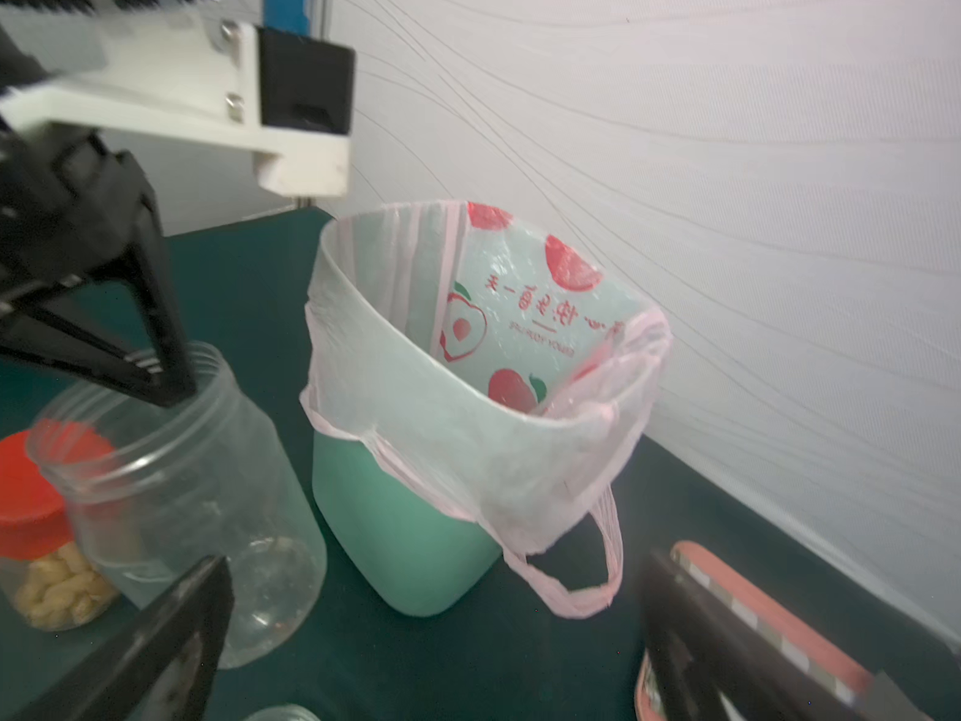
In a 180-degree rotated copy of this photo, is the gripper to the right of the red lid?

no

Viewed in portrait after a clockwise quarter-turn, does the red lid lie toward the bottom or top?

top

